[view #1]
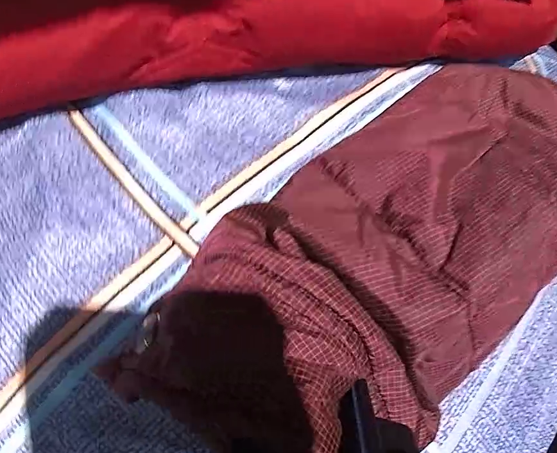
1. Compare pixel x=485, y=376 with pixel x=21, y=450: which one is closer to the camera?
pixel x=21, y=450
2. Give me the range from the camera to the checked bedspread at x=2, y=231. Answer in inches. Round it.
7
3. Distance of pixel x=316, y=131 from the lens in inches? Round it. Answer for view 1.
9
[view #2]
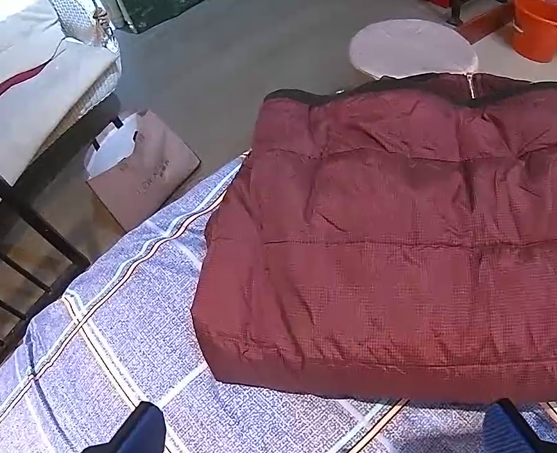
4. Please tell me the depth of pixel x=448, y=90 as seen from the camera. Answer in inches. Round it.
13
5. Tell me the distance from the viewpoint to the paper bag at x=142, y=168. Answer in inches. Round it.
44
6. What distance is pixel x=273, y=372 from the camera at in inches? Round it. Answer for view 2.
12
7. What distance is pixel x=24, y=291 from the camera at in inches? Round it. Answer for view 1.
7
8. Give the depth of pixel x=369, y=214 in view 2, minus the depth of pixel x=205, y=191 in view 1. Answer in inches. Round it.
3
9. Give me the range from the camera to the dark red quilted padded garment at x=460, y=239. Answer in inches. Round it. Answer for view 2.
10
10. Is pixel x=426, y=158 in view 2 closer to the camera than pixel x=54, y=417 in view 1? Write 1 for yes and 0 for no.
0
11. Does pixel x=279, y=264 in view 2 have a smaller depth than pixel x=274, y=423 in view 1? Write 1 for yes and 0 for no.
0
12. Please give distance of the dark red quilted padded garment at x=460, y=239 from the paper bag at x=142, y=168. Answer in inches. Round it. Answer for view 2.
40
